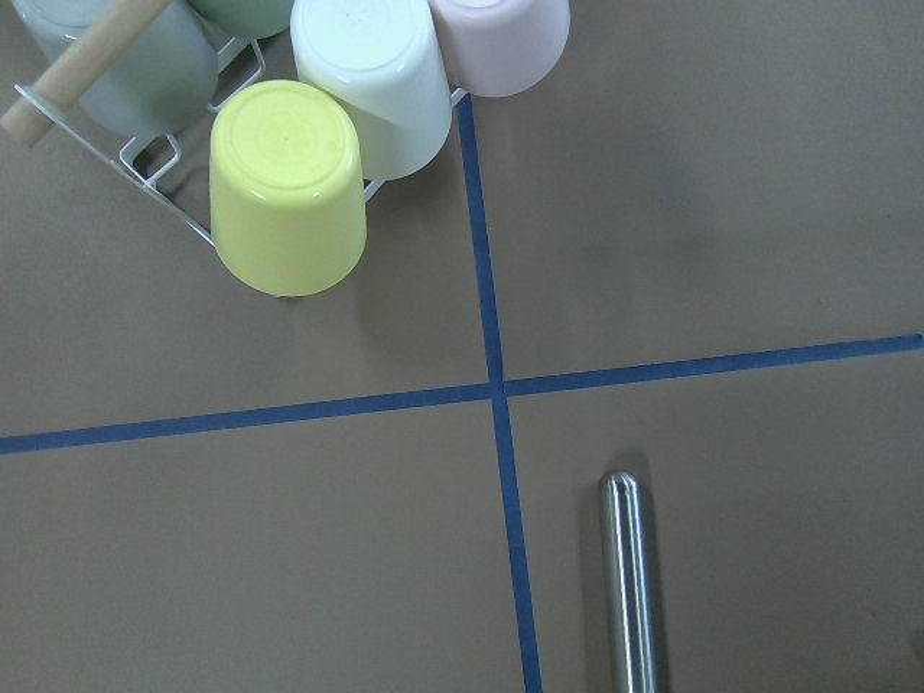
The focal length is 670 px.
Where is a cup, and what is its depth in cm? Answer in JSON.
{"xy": [286, 176], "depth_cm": 26.0}
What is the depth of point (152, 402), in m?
0.408
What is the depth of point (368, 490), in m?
0.404
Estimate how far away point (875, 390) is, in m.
0.411
